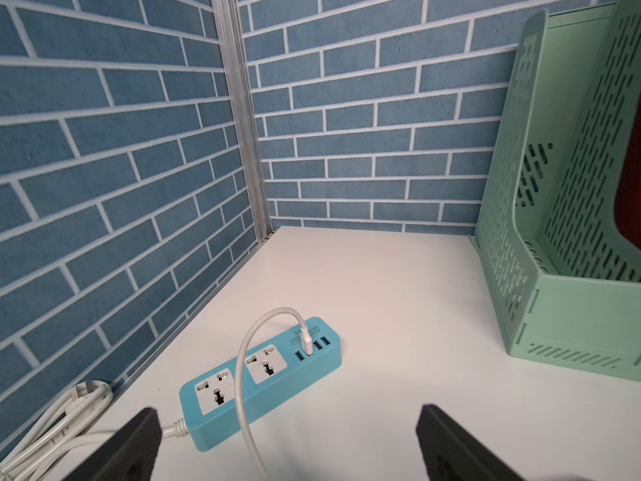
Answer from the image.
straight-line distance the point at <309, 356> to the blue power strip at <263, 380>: 4.8 cm
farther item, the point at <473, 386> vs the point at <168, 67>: the point at <168, 67>
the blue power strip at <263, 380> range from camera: 23.0 cm
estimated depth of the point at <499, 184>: 40.4 cm
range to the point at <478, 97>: 45.3 cm
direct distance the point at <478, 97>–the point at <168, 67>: 46.8 cm
